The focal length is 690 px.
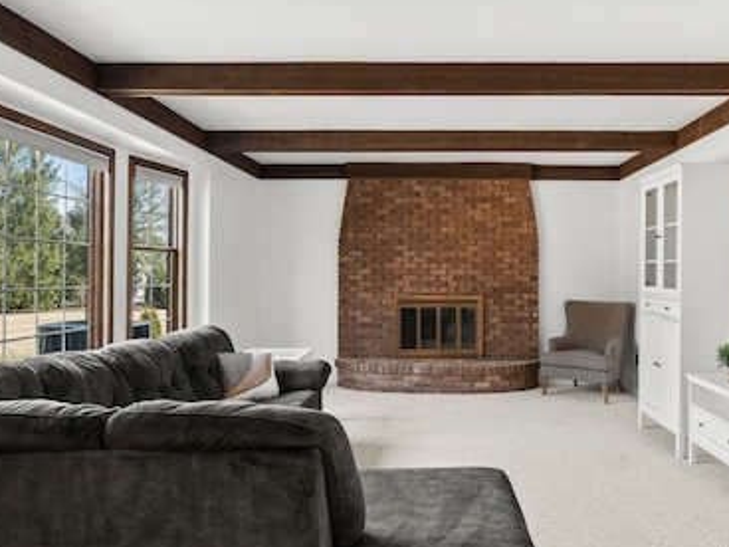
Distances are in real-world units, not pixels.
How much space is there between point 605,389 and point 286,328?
3598 mm

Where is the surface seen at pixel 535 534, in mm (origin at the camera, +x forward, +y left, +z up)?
(3166, -814, -1234)

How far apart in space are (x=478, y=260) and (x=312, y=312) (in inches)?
78.2

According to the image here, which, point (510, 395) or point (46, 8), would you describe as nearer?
point (46, 8)

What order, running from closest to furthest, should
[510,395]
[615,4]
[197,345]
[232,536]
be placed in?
[232,536] < [615,4] < [197,345] < [510,395]

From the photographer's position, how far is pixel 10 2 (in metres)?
3.51

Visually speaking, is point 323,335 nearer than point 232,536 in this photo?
No

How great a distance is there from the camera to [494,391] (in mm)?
7090

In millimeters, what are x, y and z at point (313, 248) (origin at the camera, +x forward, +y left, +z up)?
(8036, 555, 275)

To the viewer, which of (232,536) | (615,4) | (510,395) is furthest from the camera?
(510,395)

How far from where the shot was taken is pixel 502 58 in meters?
4.07

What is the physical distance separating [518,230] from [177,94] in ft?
14.1

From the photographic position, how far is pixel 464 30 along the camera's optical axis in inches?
143

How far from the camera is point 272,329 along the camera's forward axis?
8.02 meters

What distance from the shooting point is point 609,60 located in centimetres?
406

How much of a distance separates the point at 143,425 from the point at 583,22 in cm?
289

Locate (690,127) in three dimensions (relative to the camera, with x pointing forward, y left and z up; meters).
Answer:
(5.63, -2.74, 1.22)

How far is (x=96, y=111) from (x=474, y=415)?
3783mm

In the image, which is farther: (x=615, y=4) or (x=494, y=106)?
(x=494, y=106)

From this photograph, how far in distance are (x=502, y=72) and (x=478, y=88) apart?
0.57ft

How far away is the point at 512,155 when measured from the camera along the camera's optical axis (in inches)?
286

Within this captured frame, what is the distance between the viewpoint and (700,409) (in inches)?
165

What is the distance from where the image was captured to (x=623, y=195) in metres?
7.58
